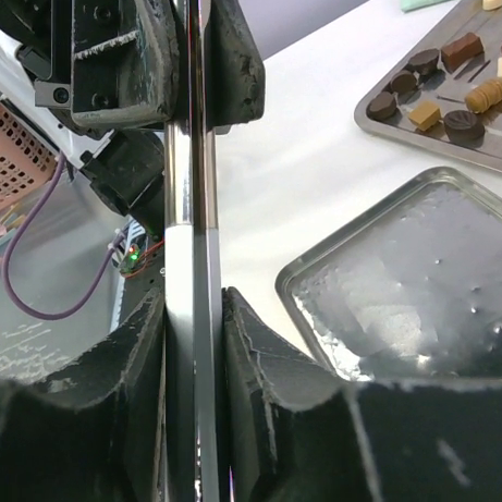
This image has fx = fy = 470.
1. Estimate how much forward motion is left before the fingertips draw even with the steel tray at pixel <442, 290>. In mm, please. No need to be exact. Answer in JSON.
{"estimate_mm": 112}
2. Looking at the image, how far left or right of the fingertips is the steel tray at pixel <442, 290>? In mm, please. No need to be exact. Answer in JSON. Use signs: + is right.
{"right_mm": 184}
